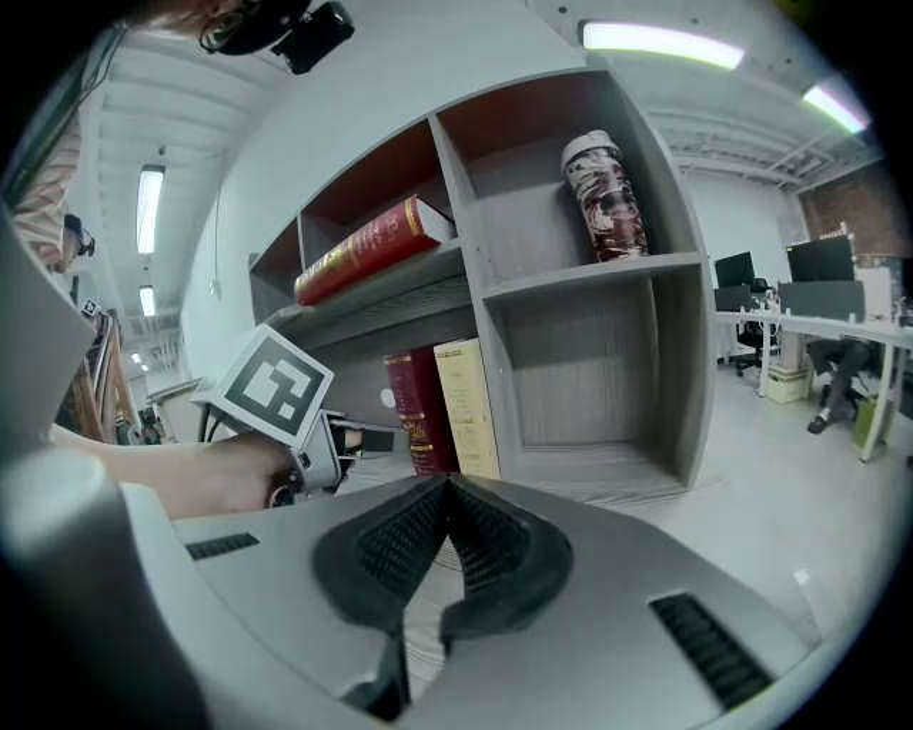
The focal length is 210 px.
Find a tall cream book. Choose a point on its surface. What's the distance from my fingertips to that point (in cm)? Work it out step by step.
Where the fingertips would meet: pixel (440, 467), depth ≈ 10.7 cm
Tall cream book: pixel (461, 368), depth ≈ 22.6 cm
Ahead = object depth - fingertip depth = 22.6 - 10.7 = 11.9 cm
Right of the fingertips ≈ 1.5 cm
Down from the fingertips ≈ -5.1 cm
Distance = √(ahead² + right² + down²) = √(11.9² + 1.5² + (-5.1)²) = 13.0 cm
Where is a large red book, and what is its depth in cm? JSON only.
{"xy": [410, 228], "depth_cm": 19.9}
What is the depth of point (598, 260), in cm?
23.6
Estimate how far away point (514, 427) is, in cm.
32.7
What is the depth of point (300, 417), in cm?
11.9
